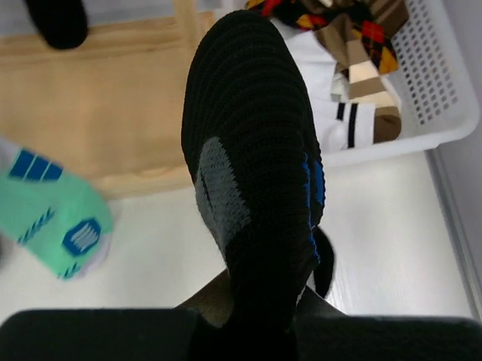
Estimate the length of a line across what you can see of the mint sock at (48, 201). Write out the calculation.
Real size ≈ 8.4 cm
Opposite edges: (17, 242), (71, 174)
Size in pixels = √((71 - 17)² + (242 - 174)²) = 87 px
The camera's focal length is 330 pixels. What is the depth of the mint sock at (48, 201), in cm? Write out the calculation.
Distance = focal length · real size / size in pixels = 330 · 8.4 / 87 = 31.9 cm
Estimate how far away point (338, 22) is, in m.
0.44
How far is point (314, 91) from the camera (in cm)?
47.0
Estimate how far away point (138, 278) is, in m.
0.42
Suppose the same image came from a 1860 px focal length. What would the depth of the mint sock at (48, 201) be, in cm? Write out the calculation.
Distance = focal length · real size / size in pixels = 1860 · 8.4 / 87 = 179.6 cm
